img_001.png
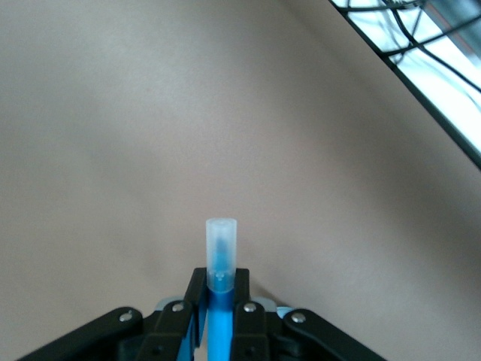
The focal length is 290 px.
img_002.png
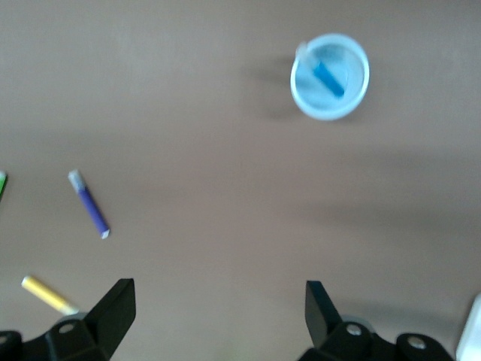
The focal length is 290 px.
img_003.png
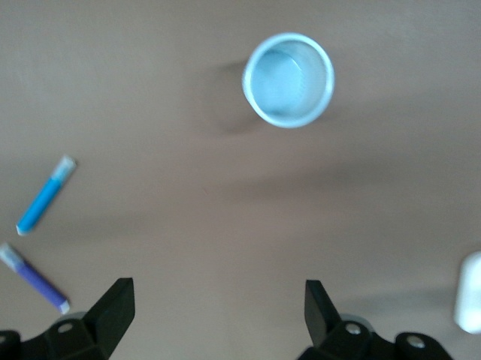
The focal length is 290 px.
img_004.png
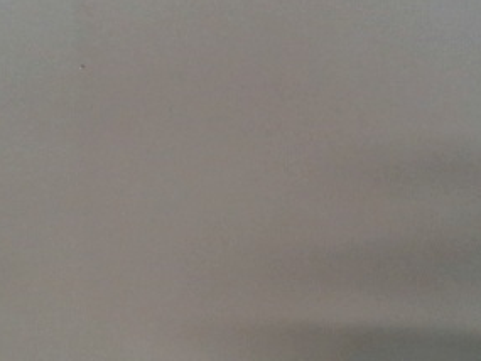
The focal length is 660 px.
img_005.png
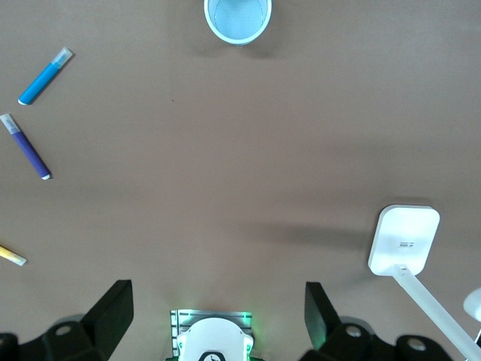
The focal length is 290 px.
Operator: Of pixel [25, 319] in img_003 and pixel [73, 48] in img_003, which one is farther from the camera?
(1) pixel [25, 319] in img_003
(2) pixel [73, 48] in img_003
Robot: 1
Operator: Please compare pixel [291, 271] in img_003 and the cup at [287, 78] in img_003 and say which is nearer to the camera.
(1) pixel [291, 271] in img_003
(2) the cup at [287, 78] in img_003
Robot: 2
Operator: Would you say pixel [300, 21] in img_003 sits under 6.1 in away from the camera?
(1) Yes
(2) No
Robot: 2
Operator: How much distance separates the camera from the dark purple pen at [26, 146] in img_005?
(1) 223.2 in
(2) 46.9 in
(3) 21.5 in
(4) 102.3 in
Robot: 3
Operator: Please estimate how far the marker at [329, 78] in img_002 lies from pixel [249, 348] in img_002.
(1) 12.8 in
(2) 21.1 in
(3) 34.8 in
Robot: 2
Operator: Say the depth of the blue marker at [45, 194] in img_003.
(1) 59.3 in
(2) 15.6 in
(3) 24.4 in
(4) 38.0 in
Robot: 2
